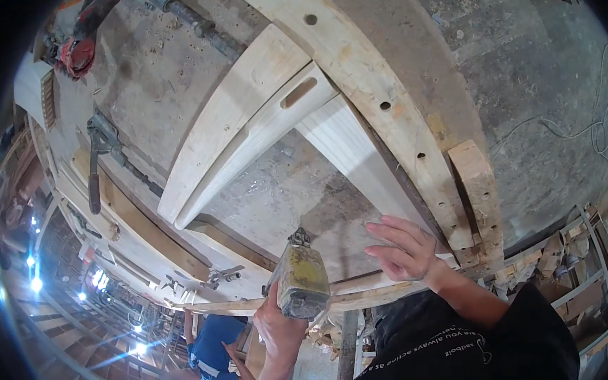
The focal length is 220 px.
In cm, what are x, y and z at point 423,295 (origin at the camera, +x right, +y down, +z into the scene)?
(28.4, 25.1, 41.1)

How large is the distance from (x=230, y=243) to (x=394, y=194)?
36.3cm

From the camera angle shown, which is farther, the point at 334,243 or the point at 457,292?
the point at 334,243

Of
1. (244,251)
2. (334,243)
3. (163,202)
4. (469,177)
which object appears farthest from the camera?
(244,251)

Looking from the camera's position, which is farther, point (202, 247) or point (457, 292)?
point (202, 247)

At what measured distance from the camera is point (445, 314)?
1.053 feet

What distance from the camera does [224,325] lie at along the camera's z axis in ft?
3.877

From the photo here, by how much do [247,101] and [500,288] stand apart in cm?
270.1

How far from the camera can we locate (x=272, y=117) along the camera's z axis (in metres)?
0.188

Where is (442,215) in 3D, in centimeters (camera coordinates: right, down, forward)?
(18.1, 3.1, 24.0)

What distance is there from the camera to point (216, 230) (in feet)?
1.446

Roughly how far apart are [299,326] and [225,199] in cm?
24.4

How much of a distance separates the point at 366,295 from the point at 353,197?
335 mm

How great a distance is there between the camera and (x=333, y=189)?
1.002 feet

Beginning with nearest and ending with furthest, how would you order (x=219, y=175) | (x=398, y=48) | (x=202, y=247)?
(x=398, y=48) → (x=219, y=175) → (x=202, y=247)

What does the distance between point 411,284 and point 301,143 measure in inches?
15.95

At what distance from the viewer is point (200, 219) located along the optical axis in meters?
0.426

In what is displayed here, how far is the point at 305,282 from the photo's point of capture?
243mm

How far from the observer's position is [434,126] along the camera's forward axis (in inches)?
8.08

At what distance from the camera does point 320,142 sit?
0.222 m

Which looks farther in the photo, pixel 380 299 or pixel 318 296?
pixel 380 299

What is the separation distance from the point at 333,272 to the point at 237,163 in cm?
38.4

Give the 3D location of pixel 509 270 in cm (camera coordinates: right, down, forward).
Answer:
(205.2, 77.6, 129.4)
